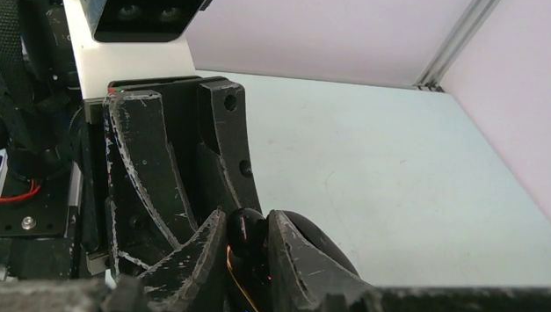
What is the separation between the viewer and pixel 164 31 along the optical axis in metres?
0.174

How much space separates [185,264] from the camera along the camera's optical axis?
0.293ft

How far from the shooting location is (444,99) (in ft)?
2.788

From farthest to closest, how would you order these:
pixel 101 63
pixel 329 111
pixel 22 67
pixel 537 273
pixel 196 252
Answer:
pixel 329 111, pixel 537 273, pixel 22 67, pixel 101 63, pixel 196 252

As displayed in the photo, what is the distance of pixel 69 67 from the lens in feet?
0.682

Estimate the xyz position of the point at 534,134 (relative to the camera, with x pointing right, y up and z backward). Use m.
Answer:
(0.459, 0.038, -0.704)

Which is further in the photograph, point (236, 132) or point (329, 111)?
point (329, 111)

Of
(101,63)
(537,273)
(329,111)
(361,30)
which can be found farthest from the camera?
(361,30)

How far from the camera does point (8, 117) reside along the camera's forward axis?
0.266 metres

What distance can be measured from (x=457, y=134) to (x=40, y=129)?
735 millimetres

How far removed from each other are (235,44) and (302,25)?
134mm

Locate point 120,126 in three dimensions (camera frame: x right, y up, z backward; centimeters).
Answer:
(-6.1, 1.2, -14.6)

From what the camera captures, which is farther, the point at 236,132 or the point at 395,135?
the point at 395,135

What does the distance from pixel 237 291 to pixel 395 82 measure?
2.830ft

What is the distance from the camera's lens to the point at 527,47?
0.723 m

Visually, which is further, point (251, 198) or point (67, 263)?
point (67, 263)

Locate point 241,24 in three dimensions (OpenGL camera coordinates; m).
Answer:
(-0.065, 0.245, -0.713)

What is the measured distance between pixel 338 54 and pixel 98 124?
0.720 metres

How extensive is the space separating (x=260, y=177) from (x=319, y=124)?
180 mm

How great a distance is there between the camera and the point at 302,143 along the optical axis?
620mm

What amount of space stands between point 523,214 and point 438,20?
420mm

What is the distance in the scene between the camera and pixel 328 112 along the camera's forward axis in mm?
699

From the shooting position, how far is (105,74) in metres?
0.165
